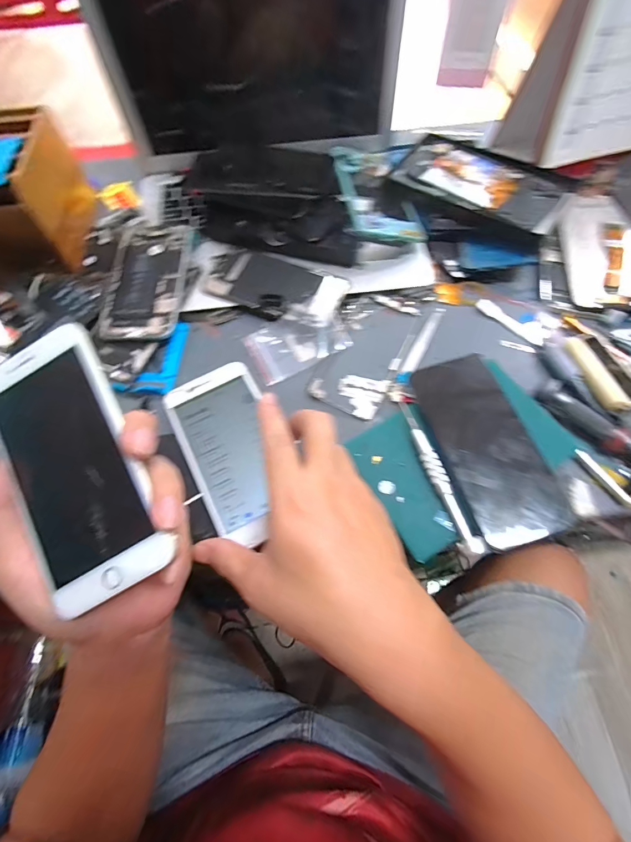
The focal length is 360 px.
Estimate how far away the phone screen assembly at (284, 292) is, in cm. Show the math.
Edges: (209, 267), (338, 309)
True size across the line of sight: about 14.2 cm
Size in the image = sqrt((338 - 209)^2 + (309 - 267)^2) = 136 px
Distance from the camera = focal length * true size / size in the image = 360 * 14.2 / 136 = 37.6 cm
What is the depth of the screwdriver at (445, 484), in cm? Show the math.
Edges: (402, 402), (479, 557)
True size across the line of sight: about 13.4 cm
Size in the image = sqrt((479 - 402)^2 + (557 - 402)^2) = 173 px
Distance from the camera = focal length * true size / size in the image = 360 * 13.4 / 173 = 27.9 cm
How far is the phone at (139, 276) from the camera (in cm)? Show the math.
Edges: (154, 228), (135, 341)
True size across the line of sight: about 12.1 cm
Size in the image = sqrt((154 - 135)^2 + (341 - 228)^2) = 115 px
Distance from the camera = focal length * true size / size in the image = 360 * 12.1 / 115 = 37.9 cm
